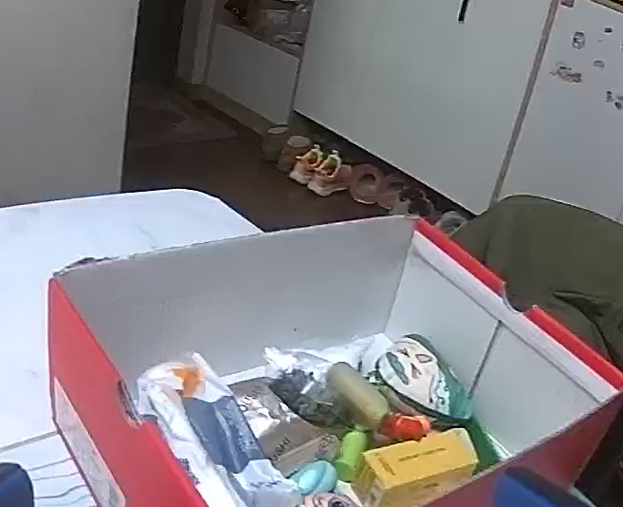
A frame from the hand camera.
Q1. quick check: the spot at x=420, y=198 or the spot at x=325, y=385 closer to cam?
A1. the spot at x=325, y=385

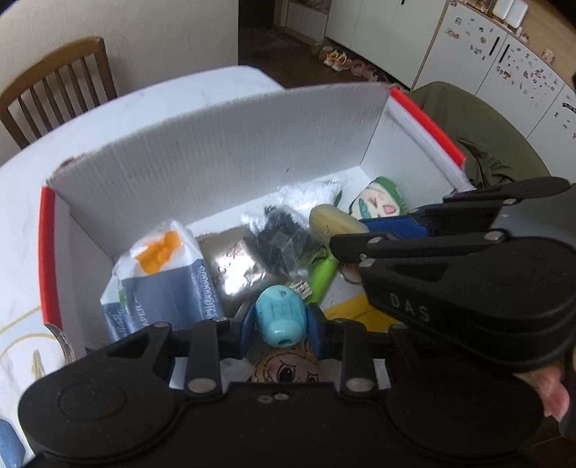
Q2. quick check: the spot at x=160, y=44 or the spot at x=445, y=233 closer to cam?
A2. the spot at x=445, y=233

